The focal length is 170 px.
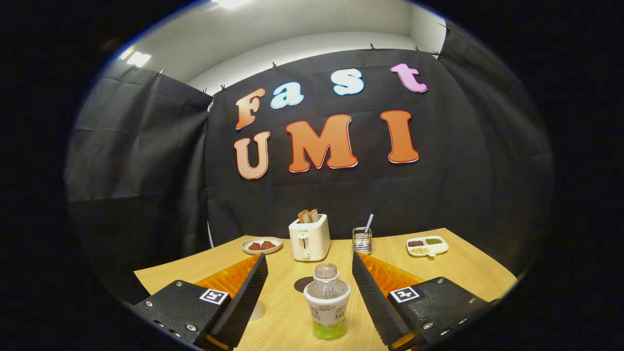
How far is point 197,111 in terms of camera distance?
1.152 metres

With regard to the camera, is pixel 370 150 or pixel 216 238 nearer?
pixel 370 150

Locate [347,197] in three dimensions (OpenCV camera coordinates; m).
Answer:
(0.164, 0.117, 0.760)

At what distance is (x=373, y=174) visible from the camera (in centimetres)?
73.4

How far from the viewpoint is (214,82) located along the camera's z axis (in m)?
1.466

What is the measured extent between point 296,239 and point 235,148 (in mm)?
820

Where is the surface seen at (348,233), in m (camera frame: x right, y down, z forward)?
(0.172, 0.313, 0.745)

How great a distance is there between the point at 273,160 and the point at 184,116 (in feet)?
3.209

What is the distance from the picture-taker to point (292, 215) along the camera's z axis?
0.848 m

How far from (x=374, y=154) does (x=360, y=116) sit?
232 mm

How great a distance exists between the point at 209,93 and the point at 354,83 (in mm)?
1574

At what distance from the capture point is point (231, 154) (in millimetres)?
1043

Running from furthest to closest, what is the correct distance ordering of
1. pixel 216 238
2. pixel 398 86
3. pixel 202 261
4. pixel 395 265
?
pixel 216 238 > pixel 398 86 > pixel 202 261 > pixel 395 265

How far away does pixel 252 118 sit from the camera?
40.22 inches

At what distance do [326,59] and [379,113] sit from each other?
2.189ft

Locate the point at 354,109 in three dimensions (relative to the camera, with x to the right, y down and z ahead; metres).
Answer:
(0.216, -0.389, 0.791)

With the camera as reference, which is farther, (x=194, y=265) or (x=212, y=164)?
(x=212, y=164)

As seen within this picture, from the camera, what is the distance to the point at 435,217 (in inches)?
24.41

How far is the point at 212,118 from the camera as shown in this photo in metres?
1.207

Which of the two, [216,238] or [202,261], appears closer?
[202,261]

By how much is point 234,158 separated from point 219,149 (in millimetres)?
205

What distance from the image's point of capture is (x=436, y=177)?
0.635 m

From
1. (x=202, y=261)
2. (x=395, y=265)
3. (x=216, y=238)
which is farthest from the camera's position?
(x=216, y=238)
